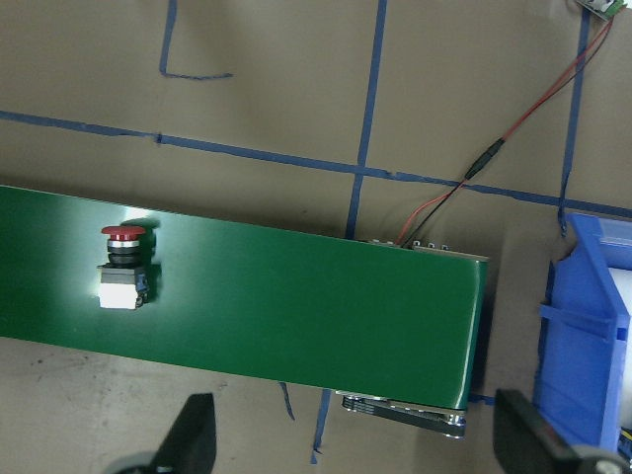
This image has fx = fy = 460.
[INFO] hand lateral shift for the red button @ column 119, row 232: left 0.201 m
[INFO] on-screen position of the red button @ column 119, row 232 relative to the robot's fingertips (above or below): above
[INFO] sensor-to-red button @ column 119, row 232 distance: 0.437 m
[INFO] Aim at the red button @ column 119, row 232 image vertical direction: up
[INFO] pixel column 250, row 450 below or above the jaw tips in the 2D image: below
